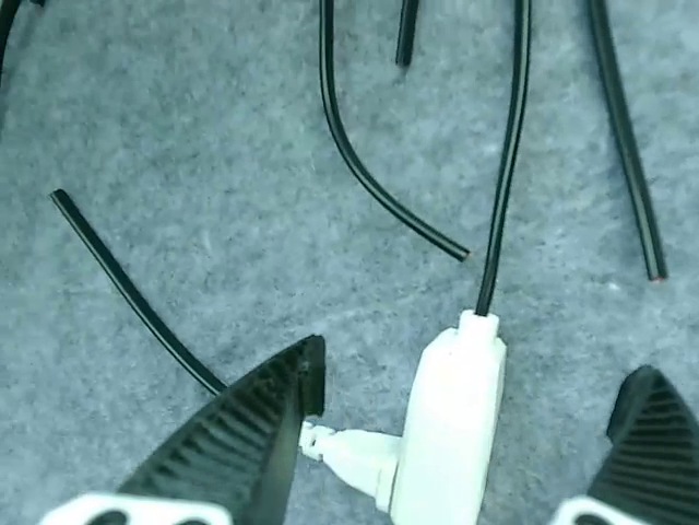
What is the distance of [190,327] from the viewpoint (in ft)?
0.597

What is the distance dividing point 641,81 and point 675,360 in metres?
0.074

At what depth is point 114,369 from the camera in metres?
0.195

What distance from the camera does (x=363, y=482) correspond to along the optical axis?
0.463 feet

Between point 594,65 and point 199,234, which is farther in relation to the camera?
point 199,234

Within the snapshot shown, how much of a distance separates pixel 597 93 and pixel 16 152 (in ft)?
0.738

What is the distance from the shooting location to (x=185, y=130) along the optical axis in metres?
0.181

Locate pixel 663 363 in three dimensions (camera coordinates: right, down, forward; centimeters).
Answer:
(8.0, 2.6, 13.0)

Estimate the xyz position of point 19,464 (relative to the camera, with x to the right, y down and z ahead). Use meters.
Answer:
(-0.150, 0.088, 0.216)

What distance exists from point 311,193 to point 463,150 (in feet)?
0.167

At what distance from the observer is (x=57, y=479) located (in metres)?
0.208

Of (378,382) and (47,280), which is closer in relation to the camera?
(378,382)

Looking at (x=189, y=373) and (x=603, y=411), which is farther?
(x=189, y=373)

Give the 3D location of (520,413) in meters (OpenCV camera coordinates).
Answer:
(0.046, 0.043, 0.142)

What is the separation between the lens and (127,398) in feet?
0.633

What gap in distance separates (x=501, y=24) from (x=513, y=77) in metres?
0.016

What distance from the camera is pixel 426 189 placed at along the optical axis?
150 mm

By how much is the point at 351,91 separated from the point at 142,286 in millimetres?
107

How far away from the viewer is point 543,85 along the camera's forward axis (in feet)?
0.453

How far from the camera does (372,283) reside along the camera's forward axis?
0.514 feet

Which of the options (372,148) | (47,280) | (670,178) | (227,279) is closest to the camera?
(670,178)

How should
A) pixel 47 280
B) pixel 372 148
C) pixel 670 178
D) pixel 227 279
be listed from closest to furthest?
pixel 670 178 → pixel 372 148 → pixel 227 279 → pixel 47 280

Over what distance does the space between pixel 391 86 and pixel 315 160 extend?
34 mm
